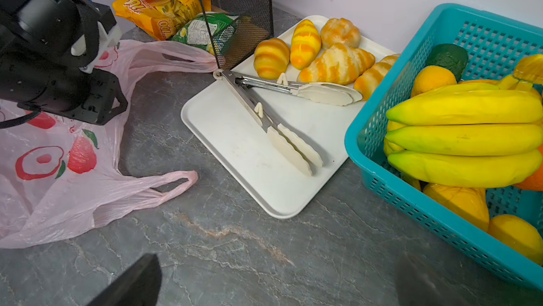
What forward distance along the tool axis separates the fingertips from the white tray at (243, 155) (inches)? Just the number. 10.9
The white tray at (243, 155), left or right of the fingertips, and how much (inches)? 1.9 to the left
does the gripper need to shift left to line up with the bananas at (469, 139) no
how far do I still have to push forward to be even with the bananas at (469, 139)
Give it in inches. Just the number. 6.8
